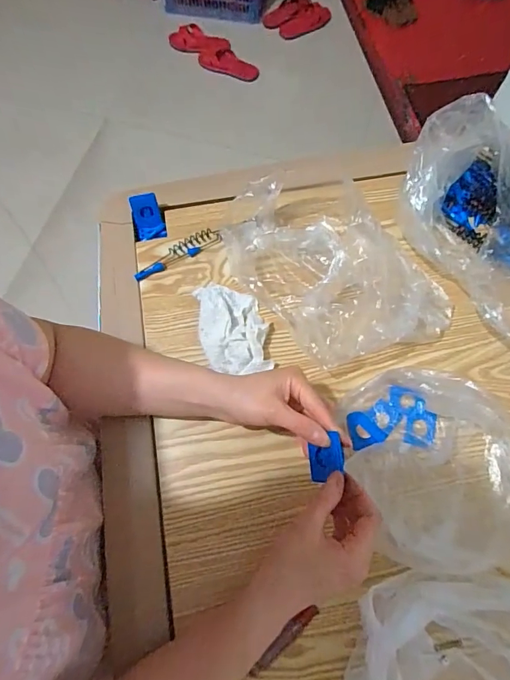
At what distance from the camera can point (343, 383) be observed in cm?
46.7

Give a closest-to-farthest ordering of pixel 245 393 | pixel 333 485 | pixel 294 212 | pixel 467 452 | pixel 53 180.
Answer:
pixel 333 485 < pixel 245 393 < pixel 467 452 < pixel 294 212 < pixel 53 180

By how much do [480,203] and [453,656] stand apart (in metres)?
0.51

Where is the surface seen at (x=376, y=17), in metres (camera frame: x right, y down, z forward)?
(0.544, -1.439, 1.857)

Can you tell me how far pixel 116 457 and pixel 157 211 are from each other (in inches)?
14.54

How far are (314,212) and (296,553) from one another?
15.97 inches

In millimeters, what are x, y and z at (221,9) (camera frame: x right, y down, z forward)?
(-150, -1476, 1857)

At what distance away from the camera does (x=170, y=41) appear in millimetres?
1791

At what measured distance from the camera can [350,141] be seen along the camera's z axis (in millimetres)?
1924

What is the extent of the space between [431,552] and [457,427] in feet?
0.45

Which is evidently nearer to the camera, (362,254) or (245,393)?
(245,393)

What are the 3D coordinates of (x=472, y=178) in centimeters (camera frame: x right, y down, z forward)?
(28.6, -21.2, 54.5)

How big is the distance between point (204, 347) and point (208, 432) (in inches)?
3.79

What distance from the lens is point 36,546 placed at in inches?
12.73

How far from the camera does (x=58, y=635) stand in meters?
0.33

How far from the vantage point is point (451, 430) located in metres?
0.45

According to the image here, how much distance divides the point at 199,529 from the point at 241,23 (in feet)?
7.04

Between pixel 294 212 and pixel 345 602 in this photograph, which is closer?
pixel 345 602

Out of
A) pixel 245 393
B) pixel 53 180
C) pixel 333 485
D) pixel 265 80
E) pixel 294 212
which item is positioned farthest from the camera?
pixel 53 180

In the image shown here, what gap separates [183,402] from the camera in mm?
415

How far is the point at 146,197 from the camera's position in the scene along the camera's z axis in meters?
0.53

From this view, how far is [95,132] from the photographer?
1.94 m

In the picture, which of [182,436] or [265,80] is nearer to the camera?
[182,436]
